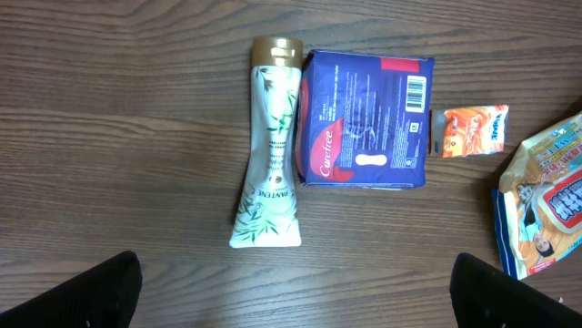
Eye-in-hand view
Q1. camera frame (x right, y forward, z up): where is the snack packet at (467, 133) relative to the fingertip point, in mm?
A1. (186, 213, 67)

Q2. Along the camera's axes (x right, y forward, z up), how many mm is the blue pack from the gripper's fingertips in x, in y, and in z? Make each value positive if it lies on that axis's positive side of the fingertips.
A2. (65, 173, 69)

